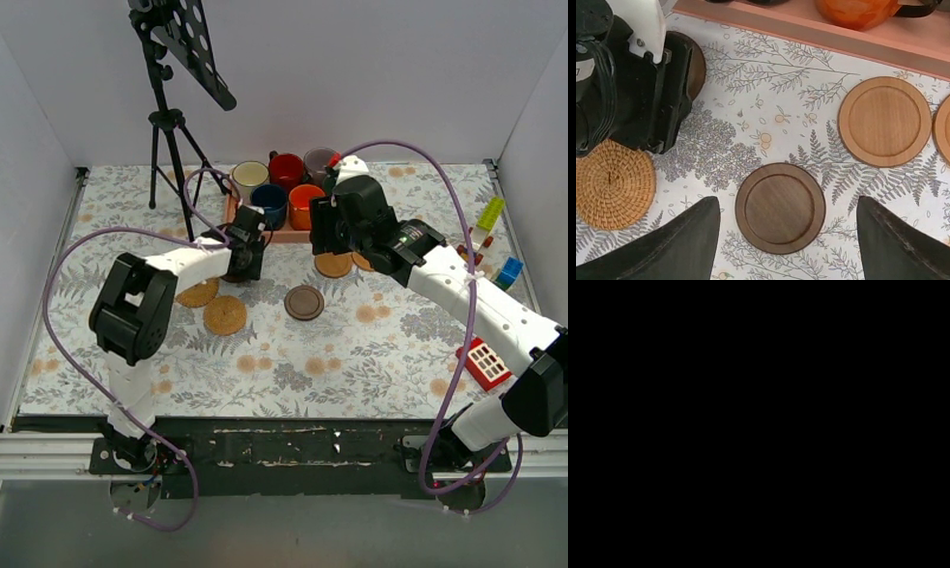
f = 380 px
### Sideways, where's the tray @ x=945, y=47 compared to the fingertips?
Roughly 6 inches to the right.

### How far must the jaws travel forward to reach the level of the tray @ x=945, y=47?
9 inches along the approach axis.

